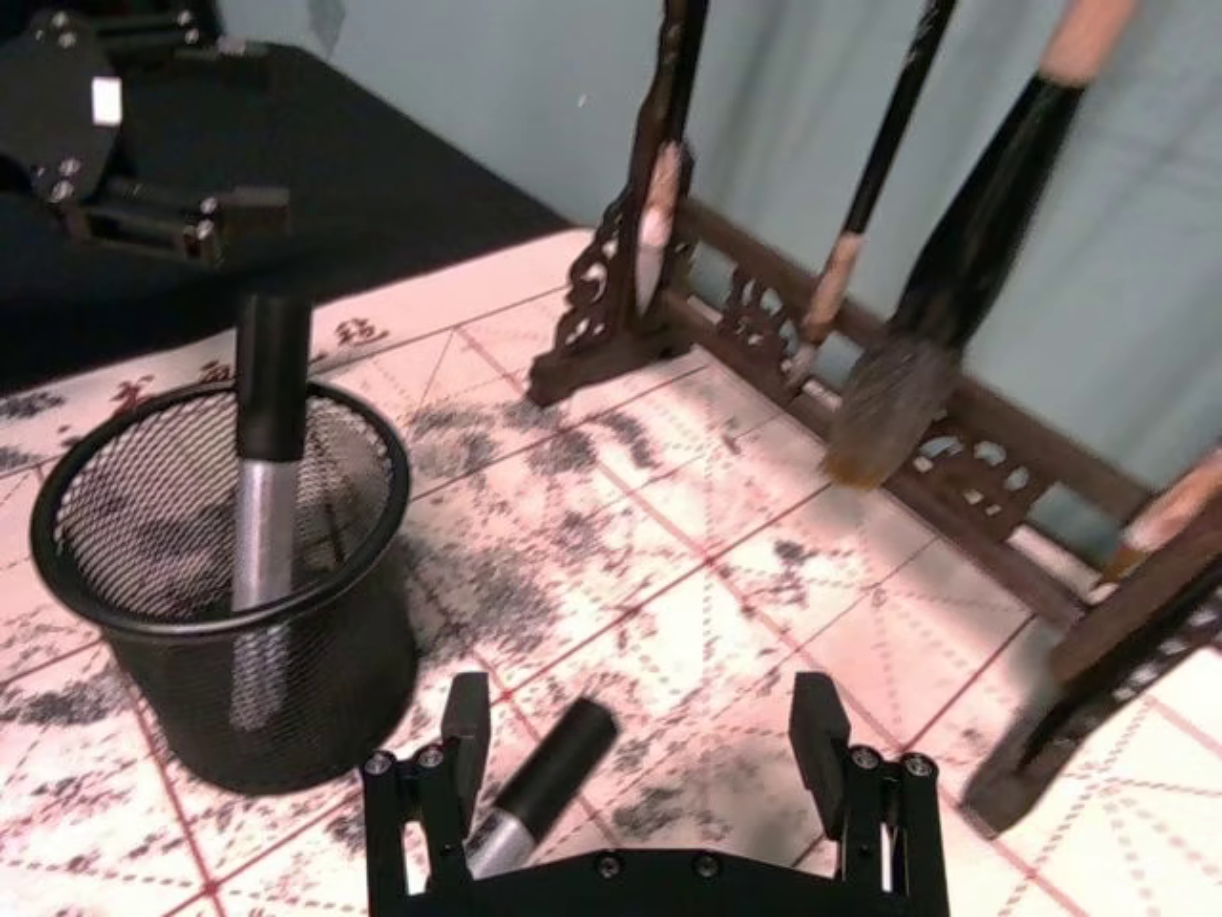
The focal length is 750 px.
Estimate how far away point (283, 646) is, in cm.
17.6
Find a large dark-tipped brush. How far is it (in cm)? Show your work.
Position in the image: (905, 377)
Edges: (943, 216), (1014, 258)
Size in pixels = √((1014 − 943)² + (258 − 216)²) = 82 px
Actual size ≈ 2.2 cm
Depth = focal length × actual size ÷ size in pixels = 750 × 2.2 ÷ 82 = 20.1 cm
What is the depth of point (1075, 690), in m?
0.23
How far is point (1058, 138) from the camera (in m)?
0.18
